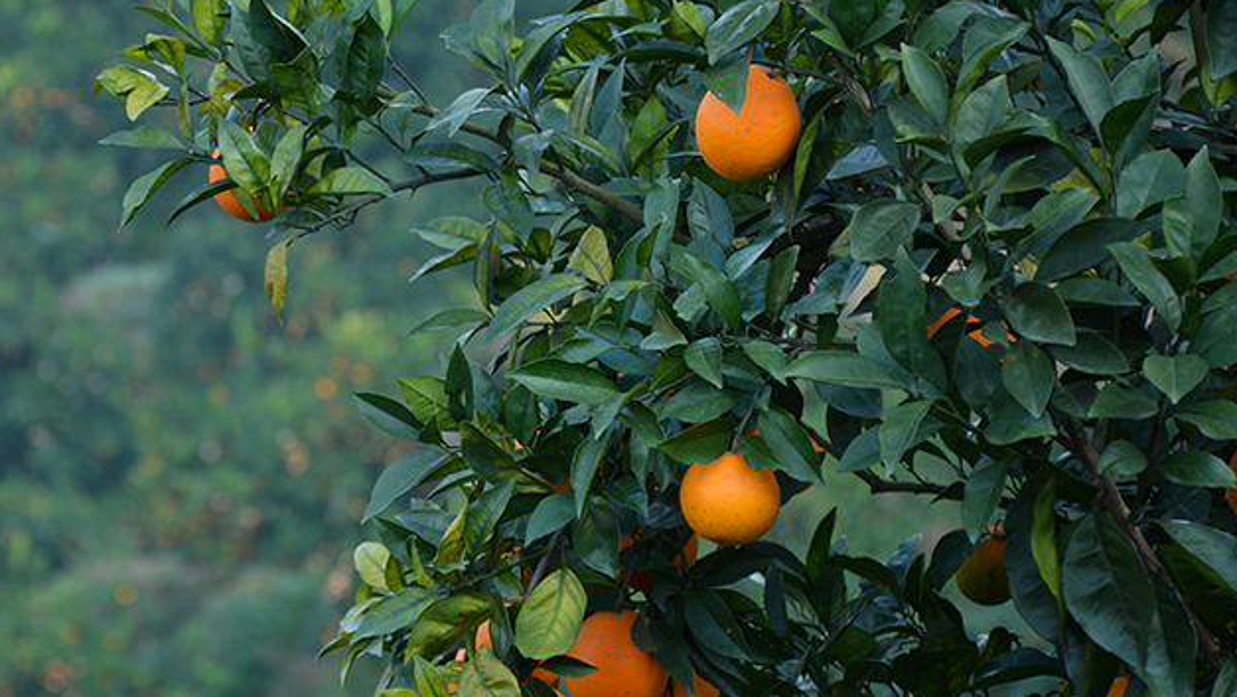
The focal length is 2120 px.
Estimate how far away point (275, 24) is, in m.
1.540
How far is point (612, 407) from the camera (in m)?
1.367
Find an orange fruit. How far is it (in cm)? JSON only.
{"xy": [748, 129], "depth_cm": 141.9}
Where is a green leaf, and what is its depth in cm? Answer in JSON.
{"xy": [1107, 589], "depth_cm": 131.7}
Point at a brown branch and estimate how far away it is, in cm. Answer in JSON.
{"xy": [1133, 530], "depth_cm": 133.8}
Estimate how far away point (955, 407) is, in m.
1.350
